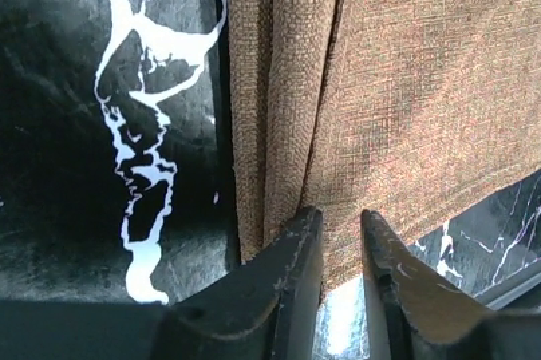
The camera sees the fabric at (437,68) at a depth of 160mm.
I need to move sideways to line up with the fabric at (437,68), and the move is 30mm to the right.
